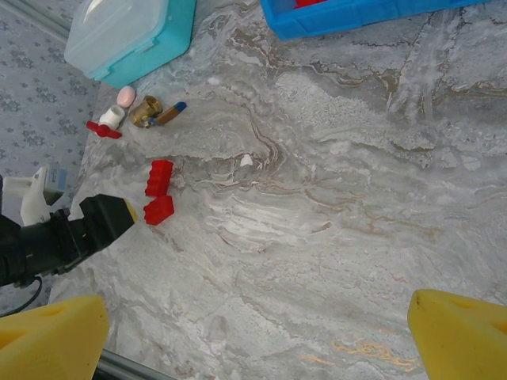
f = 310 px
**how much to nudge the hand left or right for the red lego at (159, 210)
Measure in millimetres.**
left: 149

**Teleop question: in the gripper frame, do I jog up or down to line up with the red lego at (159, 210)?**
down

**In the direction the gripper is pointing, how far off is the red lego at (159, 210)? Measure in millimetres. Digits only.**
358

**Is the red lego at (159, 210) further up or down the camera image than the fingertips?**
up

